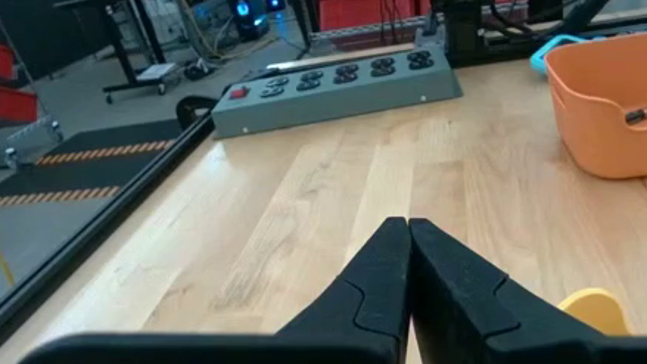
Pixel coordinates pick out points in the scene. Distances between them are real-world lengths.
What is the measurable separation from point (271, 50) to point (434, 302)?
4438 millimetres

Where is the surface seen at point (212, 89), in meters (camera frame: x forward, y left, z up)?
(3.889, 0.875, 0.747)

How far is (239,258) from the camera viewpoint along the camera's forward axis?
40.9cm

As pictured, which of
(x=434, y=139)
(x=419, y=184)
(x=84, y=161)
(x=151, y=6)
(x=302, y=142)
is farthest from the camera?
(x=151, y=6)

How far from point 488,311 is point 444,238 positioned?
2.8 centimetres

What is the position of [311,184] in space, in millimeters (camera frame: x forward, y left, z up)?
(489, 11, -3)

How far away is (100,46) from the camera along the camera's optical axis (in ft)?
17.22

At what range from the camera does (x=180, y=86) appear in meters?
4.27

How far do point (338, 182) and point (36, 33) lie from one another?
492.3 cm

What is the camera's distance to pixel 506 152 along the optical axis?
17.68 inches

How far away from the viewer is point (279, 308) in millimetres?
345

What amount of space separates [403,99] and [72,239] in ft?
1.29

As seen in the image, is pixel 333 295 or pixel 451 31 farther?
pixel 451 31

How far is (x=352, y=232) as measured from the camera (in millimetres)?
402

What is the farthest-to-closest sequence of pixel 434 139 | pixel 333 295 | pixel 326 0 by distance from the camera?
pixel 326 0, pixel 434 139, pixel 333 295

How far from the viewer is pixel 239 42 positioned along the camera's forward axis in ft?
17.25

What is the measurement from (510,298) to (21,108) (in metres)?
3.96

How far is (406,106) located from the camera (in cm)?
60.8

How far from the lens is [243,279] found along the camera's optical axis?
384 millimetres

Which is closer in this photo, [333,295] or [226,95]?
[333,295]

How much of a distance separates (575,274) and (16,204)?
3225 millimetres

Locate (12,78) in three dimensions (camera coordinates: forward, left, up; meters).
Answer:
(3.301, 2.038, 0.685)

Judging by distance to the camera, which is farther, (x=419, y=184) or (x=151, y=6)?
(x=151, y=6)
